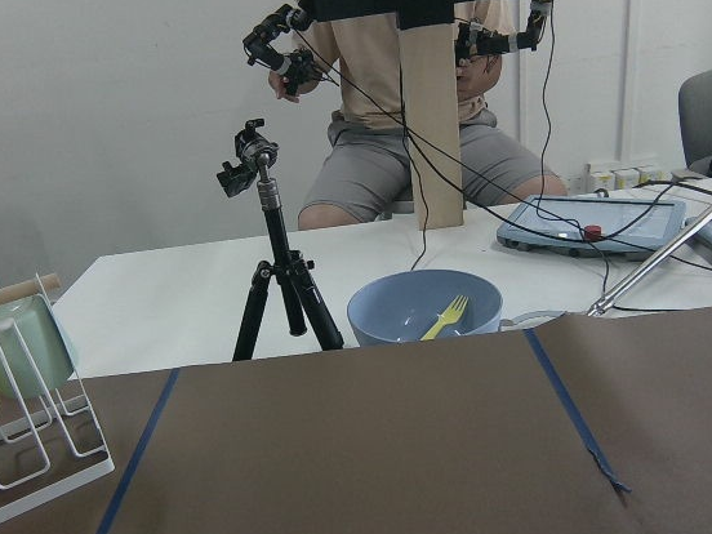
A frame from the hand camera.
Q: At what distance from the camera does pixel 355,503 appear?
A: 46.8 centimeters
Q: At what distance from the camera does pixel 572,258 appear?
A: 103.5 centimeters
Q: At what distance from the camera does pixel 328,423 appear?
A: 56.0 centimeters
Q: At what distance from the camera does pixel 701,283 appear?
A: 91.0 centimeters
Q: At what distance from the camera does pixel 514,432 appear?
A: 51.9 centimeters
